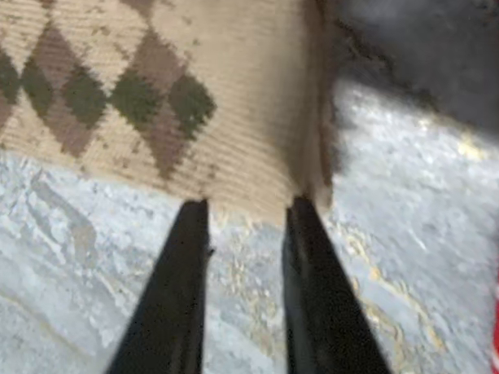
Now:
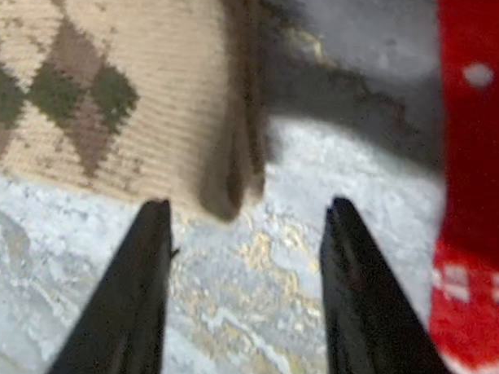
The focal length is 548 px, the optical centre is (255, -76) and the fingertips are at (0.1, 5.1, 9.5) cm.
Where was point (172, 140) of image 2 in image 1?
[249, 149]
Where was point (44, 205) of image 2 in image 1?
[112, 201]
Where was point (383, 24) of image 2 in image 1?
[455, 49]
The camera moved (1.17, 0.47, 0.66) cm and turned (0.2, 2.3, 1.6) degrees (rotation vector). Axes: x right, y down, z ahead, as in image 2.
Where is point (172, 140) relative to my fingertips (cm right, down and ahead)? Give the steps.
In image 1: (249, 149)
Lens distortion: small
Without the rotation = (249, 149) rotated by (-0.2, -2.3, -1.6) degrees = (233, 152)
Shift in x = 233 - 172 = 61 px
Pixels from centre = 233 - 255 = -22 px
Depth = (focal length · move right - pixels from centre · move ahead) / shift = (548 · 1.17 - (-22) · 0.66) / 61 = (641.16 - (-14.52)) / 61 = 655.68 / 61 = 10.7 cm
Right of the camera ≈ -1.6 cm
Down from the camera ≈ 4.0 cm
Offset = (right, down, depth) - fingertips = (-1.6, 4.0, 10.7) - (0.1, 5.1, 9.5) = (-1.7, -1.1, 1.2) cm
Between the fingers? no
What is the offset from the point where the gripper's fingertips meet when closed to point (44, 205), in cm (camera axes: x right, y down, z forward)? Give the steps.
In image 1: (112, 201)
Lens distortion: small
Without the rotation = (112, 201) rotated by (-0.2, -2.3, -1.6) degrees = (96, 211)
Shift in x = 96 - 44 = 52 px
Pixels from centre = 96 - 255 = -159 px
Depth = (focal length · move right - pixels from centre · move ahead) / shift = (548 · 1.17 - (-159) · 0.66) / 52 = (641.16 - (-104.94)) / 52 = 746.1 / 52 = 14.3 cm
Right of the camera ≈ -5.5 cm
Down from the camera ≈ 6.9 cm
Offset = (right, down, depth) - fingertips = (-5.5, 6.9, 14.3) - (0.1, 5.1, 9.5) = (-5.6, 1.8, 4.8) cm
Between the fingers? no
